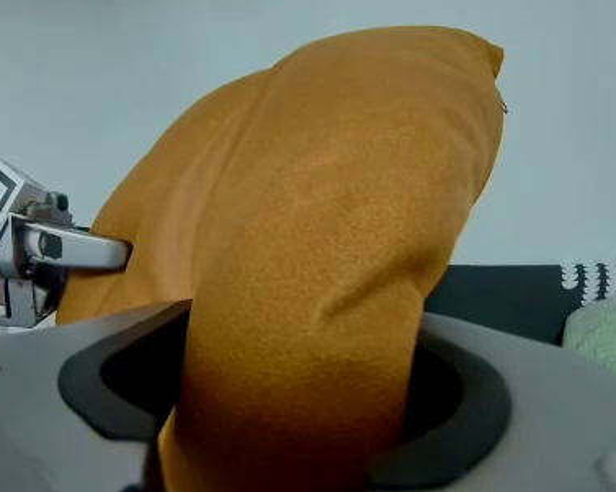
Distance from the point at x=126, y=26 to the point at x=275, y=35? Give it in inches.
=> Best guess: 43.1 inches.
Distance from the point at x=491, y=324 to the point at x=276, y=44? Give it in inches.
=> Best guess: 47.3 inches.
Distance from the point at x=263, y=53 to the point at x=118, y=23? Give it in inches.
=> Best guess: 41.6 inches.
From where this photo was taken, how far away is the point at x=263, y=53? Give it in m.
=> Estimated at 0.683 meters.
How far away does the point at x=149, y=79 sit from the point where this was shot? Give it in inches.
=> The depth is 38.6 inches.
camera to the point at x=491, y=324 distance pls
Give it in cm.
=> 76.5 centimeters.
